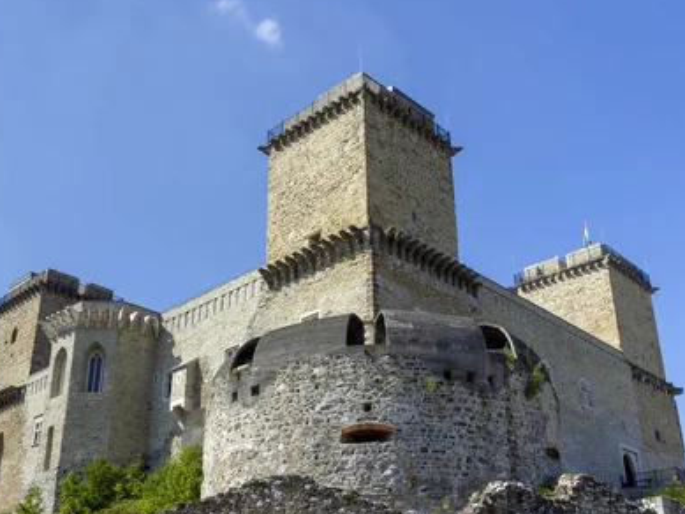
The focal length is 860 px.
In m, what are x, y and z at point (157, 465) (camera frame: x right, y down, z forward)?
(-7.40, 8.35, 34.16)

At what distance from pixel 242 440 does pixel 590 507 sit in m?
8.41

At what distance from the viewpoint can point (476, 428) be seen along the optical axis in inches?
795

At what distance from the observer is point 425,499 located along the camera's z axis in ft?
62.0

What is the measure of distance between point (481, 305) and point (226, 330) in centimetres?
1029

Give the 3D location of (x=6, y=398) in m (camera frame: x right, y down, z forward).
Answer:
(-16.06, 6.77, 40.79)

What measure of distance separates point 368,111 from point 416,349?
12784 mm

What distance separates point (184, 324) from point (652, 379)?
24665 millimetres

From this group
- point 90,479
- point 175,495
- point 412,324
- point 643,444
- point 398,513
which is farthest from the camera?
point 643,444

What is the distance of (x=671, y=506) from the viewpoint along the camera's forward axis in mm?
19701

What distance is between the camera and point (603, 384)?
40.4 m

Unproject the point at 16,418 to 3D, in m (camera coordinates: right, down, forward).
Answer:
(-15.12, 7.48, 39.62)

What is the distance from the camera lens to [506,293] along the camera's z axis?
36411mm

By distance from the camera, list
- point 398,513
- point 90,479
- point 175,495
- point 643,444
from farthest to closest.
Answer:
point 643,444, point 90,479, point 175,495, point 398,513

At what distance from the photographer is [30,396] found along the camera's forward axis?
39.1 metres

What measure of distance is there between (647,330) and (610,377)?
785 centimetres

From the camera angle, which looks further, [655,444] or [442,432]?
[655,444]

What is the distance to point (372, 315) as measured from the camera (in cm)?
2619

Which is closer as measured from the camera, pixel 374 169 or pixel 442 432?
pixel 442 432

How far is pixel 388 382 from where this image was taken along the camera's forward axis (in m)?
20.2

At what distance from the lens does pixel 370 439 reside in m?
19.9

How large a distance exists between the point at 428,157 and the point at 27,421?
70.1 feet

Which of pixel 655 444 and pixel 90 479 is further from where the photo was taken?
pixel 655 444
